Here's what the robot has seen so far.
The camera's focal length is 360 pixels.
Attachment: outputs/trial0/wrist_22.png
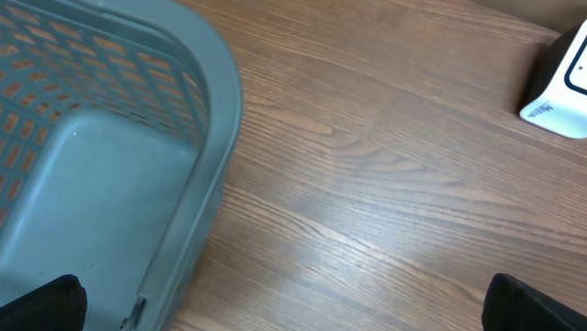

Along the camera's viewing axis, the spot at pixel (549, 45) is 51.9 cm out.
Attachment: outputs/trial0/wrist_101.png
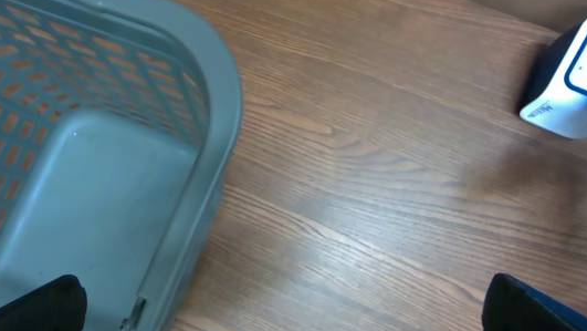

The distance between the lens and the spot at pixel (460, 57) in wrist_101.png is 51.0 cm.
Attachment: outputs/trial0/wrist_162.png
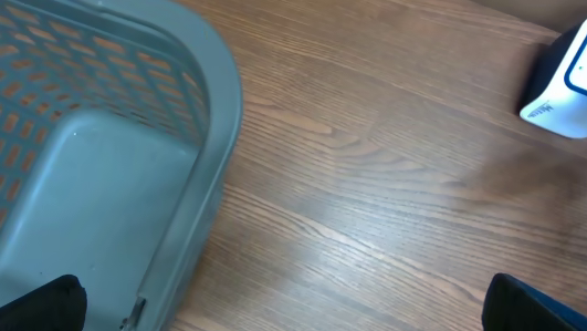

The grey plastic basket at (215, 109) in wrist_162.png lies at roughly 19.1 cm from the camera.
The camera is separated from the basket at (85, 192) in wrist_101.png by 43.1 cm.
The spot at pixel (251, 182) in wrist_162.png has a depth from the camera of 46.5 cm.
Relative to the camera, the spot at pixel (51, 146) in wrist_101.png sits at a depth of 43.3 cm.
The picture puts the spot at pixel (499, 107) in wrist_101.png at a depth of 49.8 cm.
